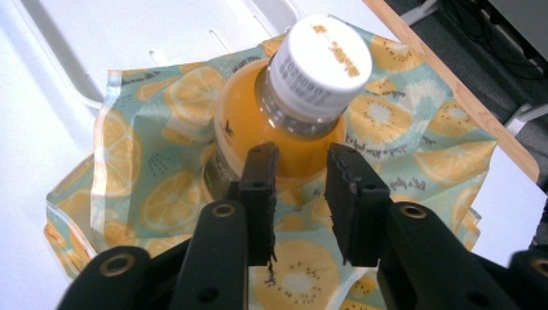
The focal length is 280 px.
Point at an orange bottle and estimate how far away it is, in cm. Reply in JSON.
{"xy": [288, 94], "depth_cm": 8.3}
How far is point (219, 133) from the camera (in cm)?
11.9
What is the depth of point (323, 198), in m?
0.179
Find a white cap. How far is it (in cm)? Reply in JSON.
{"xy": [321, 66], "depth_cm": 7.6}
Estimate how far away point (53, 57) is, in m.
0.190
